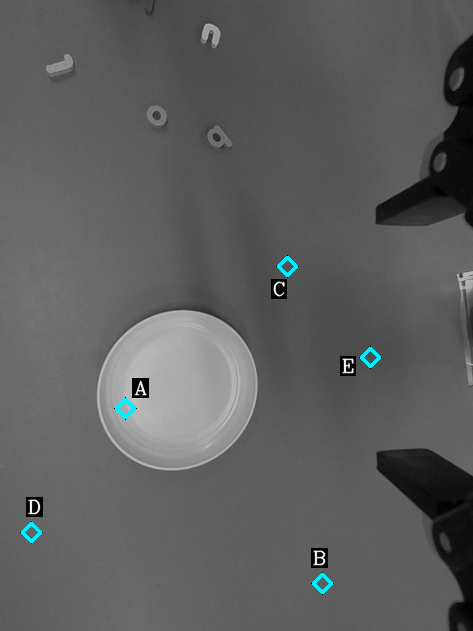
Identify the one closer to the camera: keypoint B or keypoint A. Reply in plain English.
In the depth comparison of keypoint B and keypoint A, the closer one is keypoint A.
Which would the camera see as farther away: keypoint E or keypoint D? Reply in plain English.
Of the pair keypoint E and keypoint D, the one farther out is keypoint E.
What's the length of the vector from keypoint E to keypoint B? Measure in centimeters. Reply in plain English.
From keypoint E to keypoint B it is 34.2 centimetres.
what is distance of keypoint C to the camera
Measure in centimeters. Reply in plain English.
Relative to the camera, keypoint C sits at a depth of 53.3 centimetres.
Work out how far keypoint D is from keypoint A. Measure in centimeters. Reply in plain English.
The straight-line distance between keypoint D and keypoint A is 17.6 centimetres.
